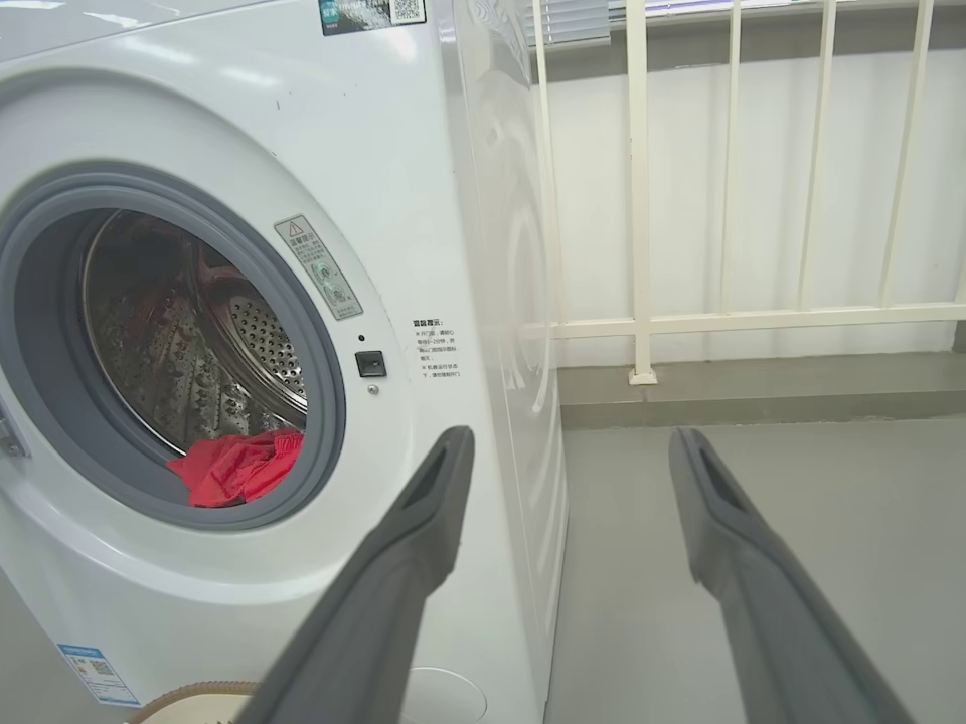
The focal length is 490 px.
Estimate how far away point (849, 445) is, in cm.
108.4
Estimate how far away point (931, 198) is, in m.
1.208
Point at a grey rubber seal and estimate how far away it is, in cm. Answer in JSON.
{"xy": [116, 454], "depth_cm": 49.7}
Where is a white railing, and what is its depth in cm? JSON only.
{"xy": [804, 318], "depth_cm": 125.3}
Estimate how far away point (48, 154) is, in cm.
35.8
